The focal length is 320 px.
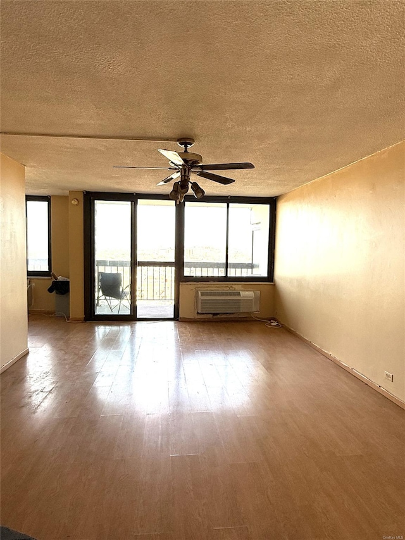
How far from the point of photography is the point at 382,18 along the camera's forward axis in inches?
53.2

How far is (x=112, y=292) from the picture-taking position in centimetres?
619

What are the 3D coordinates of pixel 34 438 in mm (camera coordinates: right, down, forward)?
(-1233, 1235, 2379)

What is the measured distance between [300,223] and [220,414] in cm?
343

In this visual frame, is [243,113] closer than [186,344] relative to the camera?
Yes

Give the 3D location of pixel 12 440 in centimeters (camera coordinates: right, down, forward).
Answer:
(-137, 123, 235)

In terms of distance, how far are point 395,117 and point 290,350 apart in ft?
10.1

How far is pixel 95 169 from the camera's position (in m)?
4.11

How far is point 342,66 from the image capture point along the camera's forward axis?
1.69 metres

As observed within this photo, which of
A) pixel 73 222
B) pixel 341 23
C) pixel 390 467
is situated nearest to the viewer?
pixel 341 23

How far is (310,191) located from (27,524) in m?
4.72

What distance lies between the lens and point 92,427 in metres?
2.52

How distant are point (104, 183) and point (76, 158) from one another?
1.48 metres

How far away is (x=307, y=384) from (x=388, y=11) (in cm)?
305

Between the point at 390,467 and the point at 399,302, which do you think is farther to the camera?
the point at 399,302

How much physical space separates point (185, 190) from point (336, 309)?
240 centimetres

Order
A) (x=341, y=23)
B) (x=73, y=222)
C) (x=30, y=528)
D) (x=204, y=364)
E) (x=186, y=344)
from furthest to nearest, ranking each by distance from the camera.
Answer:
(x=73, y=222) > (x=186, y=344) > (x=204, y=364) > (x=30, y=528) > (x=341, y=23)

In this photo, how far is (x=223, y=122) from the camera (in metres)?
2.52

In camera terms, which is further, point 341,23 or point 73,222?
point 73,222

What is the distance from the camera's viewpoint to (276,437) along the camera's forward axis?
2.43m

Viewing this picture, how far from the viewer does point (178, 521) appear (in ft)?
5.55

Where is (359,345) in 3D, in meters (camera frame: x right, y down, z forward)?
(1.71, 0.83, 3.54)

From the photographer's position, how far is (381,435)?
8.11 ft
